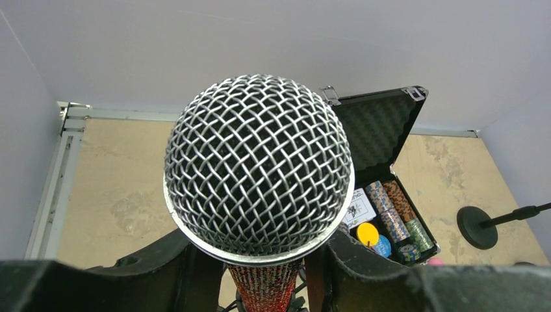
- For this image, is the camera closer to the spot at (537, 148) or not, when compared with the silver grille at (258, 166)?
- nope
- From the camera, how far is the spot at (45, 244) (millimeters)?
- 455 millimeters
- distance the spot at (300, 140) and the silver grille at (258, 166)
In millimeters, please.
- 12 millimeters
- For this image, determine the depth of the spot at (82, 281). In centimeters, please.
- 3.2 centimeters
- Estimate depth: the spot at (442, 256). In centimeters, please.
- 64.4 centimeters
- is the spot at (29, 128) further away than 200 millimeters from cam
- yep
